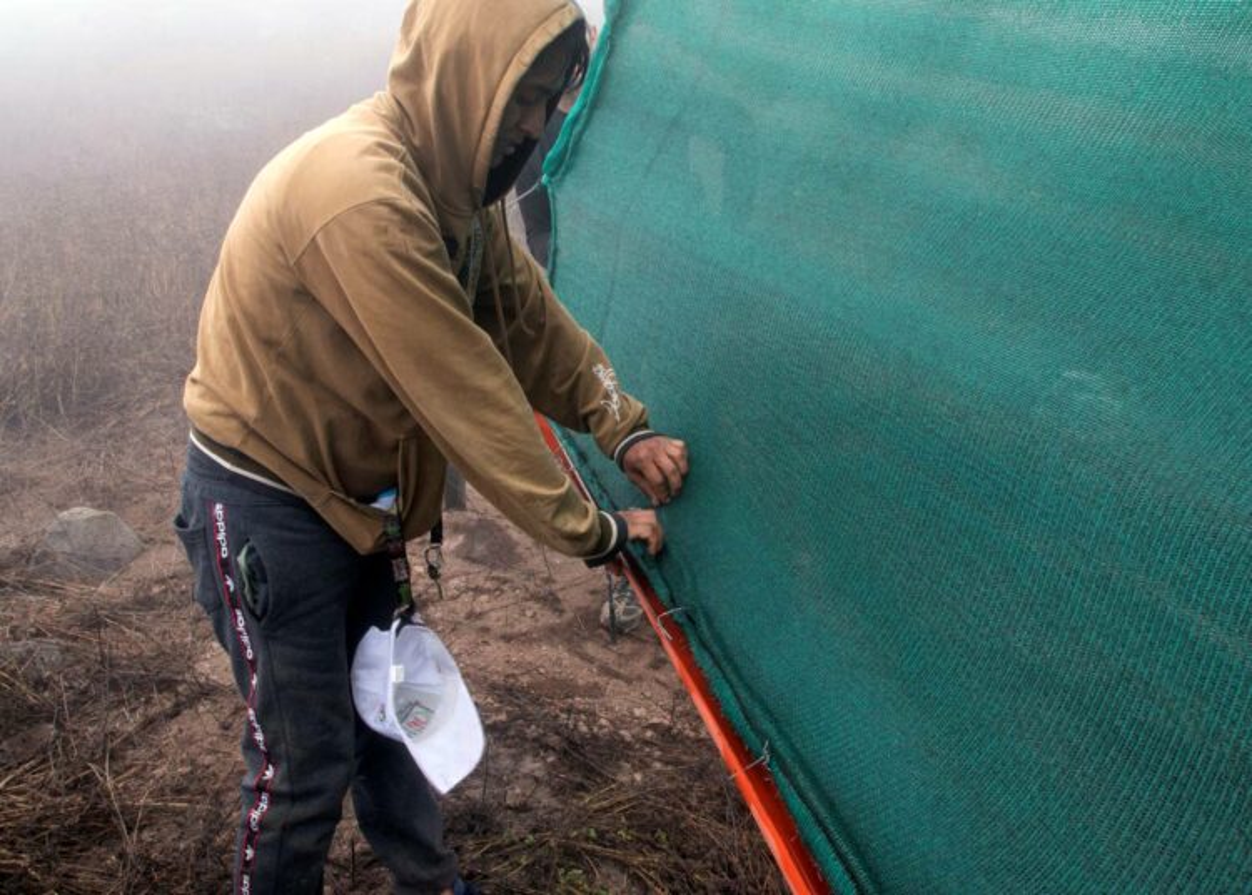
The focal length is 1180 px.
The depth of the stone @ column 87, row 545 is 3.49 m.
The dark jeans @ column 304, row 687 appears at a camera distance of 1.83 m.
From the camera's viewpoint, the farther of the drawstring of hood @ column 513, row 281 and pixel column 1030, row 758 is the drawstring of hood @ column 513, row 281.
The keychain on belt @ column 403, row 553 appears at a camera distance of 1.89 m.
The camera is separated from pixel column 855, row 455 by 1.66 m.
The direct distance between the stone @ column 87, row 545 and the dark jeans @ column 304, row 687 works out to 1.99 m.
